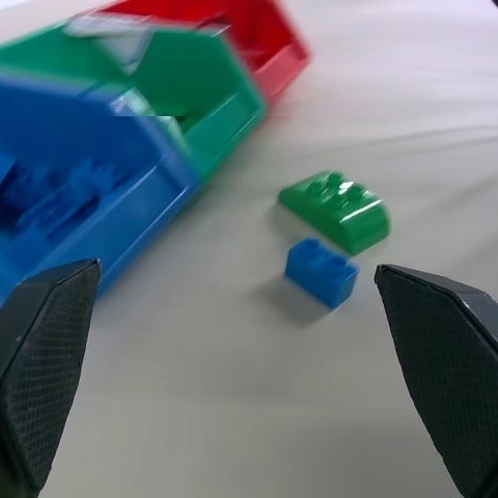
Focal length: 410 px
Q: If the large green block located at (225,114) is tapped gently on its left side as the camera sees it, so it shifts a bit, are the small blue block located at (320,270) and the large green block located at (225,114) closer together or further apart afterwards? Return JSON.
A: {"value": "closer together"}
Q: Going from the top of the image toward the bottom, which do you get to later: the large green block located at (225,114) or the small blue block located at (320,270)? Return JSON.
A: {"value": "the small blue block"}
